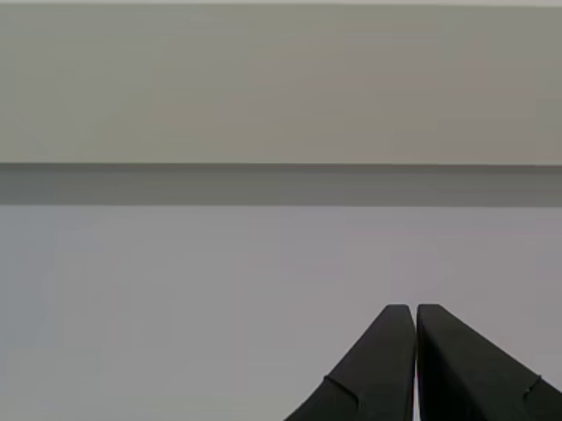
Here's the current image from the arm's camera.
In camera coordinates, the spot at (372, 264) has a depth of 54.9 centimeters.
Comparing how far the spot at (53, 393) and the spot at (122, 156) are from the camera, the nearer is the spot at (122, 156).
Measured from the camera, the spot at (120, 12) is 45.7 centimeters away.
